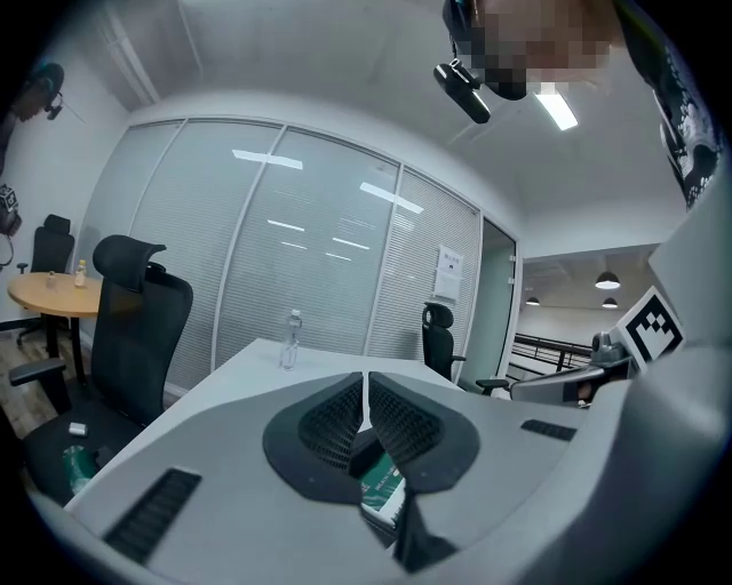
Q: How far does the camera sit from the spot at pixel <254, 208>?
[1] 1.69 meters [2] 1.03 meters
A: 2
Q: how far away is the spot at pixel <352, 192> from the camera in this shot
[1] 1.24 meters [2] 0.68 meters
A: 1
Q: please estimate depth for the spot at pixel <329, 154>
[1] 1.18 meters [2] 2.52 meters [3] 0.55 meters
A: 1
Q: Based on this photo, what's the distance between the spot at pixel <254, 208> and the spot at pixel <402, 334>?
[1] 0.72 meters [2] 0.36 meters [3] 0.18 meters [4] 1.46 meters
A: 4
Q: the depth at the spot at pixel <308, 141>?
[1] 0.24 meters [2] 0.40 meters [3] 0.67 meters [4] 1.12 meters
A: 4
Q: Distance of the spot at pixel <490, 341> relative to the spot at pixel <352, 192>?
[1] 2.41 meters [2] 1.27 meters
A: 1
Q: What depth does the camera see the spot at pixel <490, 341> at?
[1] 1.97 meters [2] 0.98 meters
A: 1
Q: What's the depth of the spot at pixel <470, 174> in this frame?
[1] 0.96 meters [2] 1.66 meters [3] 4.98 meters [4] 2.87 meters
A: 2
